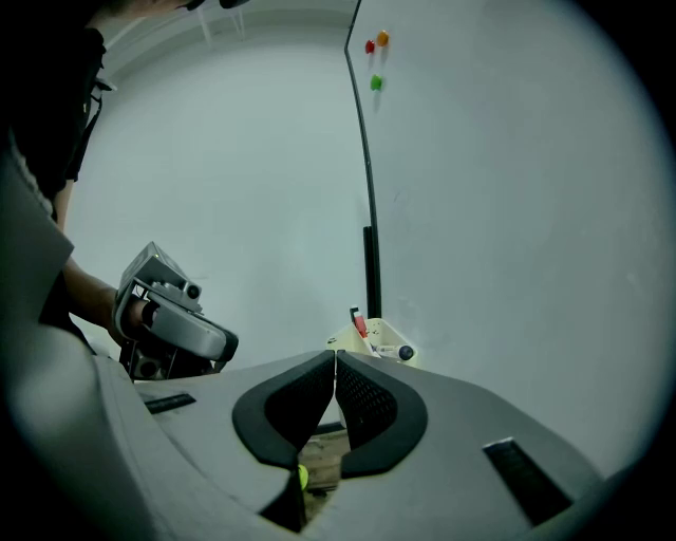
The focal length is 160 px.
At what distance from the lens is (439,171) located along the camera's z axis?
11.1 centimetres

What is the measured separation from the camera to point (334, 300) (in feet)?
2.317

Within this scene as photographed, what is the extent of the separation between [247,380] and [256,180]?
773 millimetres

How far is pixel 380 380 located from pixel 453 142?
168 millimetres

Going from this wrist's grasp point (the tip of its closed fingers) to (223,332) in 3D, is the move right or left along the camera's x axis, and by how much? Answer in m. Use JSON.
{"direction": "left", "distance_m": 0.081}

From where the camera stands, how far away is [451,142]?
0.295ft

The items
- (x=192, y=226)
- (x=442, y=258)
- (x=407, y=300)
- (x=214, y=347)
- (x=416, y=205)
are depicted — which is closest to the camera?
(x=214, y=347)

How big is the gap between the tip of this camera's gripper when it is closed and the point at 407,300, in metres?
0.124

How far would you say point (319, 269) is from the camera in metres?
0.684

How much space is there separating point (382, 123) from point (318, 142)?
2.087ft

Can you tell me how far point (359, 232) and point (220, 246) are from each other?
2.031 ft

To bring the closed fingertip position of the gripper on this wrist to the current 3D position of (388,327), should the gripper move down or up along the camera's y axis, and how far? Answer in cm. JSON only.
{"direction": "down", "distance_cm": 4.1}

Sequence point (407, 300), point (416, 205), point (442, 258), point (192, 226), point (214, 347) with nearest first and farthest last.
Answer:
point (214, 347), point (442, 258), point (416, 205), point (407, 300), point (192, 226)

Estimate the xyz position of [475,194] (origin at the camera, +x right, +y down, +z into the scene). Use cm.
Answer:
(9.4, -5.1, 8.4)

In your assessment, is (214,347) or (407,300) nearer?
(214,347)

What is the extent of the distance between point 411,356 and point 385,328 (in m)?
0.115

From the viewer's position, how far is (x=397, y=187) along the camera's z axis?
0.596 ft

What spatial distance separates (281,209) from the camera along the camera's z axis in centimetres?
63.7

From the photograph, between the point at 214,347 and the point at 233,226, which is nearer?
the point at 214,347

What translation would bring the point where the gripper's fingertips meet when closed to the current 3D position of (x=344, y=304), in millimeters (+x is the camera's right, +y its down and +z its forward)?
(36, 110, 612)

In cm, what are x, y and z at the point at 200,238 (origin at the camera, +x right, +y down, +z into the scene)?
(-60.6, -13.6, 56.4)

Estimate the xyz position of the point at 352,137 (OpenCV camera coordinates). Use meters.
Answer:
(0.071, -0.675, 0.681)

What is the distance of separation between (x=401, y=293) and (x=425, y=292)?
1.92 inches

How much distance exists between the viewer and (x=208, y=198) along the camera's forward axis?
560 millimetres

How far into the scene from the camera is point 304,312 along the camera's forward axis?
2.236ft

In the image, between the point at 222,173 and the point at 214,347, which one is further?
the point at 222,173

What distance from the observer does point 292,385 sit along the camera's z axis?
6.3 centimetres
